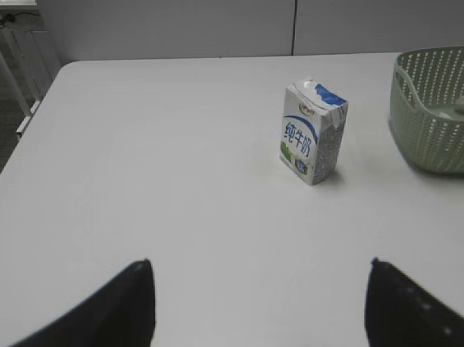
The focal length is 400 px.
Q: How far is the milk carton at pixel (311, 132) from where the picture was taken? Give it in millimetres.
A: 445 mm
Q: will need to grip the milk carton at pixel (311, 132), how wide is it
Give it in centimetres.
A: 7.4 cm
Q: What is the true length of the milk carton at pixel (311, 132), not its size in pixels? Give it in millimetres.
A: 117 mm
